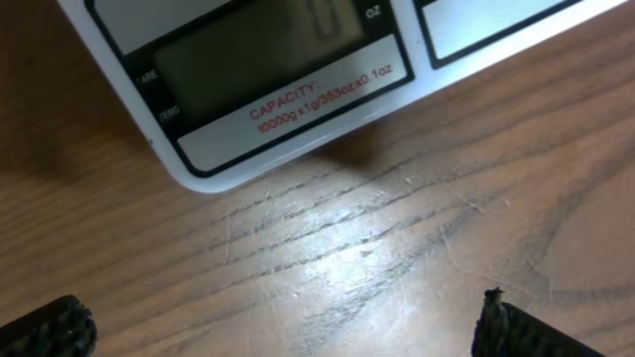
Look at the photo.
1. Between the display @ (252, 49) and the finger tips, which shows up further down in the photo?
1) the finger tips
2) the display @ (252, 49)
1
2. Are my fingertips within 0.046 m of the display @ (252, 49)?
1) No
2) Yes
1
